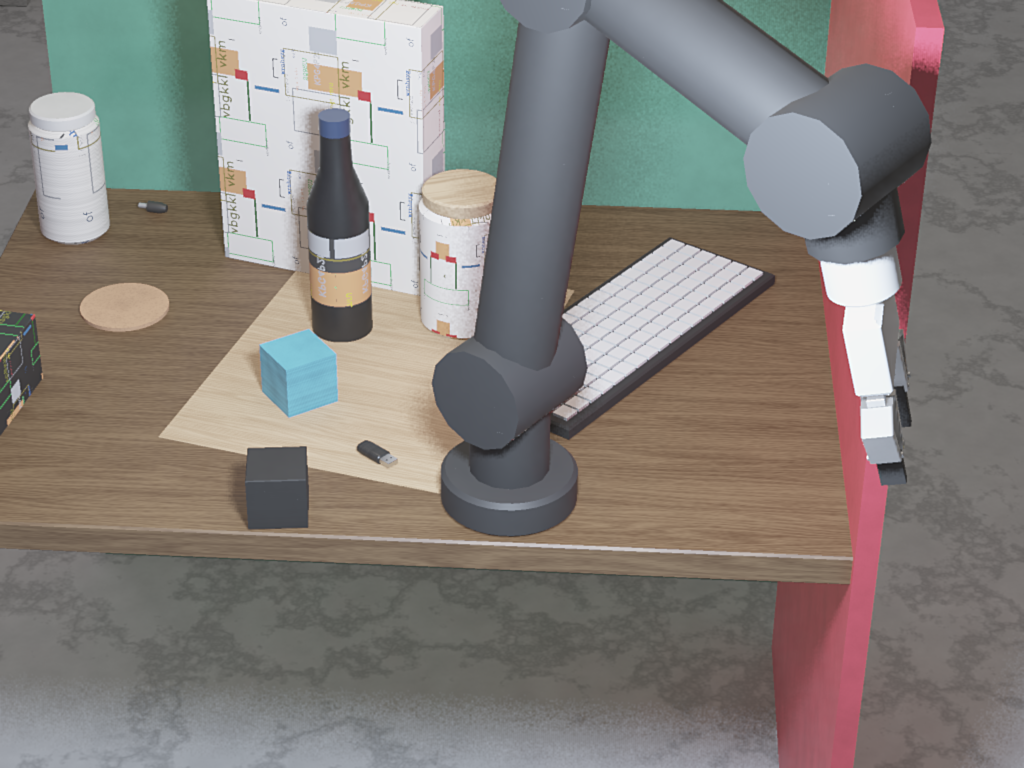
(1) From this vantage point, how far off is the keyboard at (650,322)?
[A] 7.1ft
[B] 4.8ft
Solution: [A]
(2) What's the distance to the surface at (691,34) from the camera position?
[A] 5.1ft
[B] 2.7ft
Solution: [A]
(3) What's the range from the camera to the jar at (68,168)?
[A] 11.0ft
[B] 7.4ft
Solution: [B]
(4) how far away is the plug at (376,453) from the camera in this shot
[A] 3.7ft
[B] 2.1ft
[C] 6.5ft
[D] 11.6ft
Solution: [C]
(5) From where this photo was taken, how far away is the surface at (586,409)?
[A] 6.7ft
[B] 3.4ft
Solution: [A]
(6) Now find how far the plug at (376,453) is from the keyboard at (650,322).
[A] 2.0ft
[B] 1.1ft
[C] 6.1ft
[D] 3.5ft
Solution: [B]
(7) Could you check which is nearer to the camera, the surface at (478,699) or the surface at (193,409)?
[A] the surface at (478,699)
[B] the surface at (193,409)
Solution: [B]
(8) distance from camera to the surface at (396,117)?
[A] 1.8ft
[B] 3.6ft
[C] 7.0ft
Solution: [C]
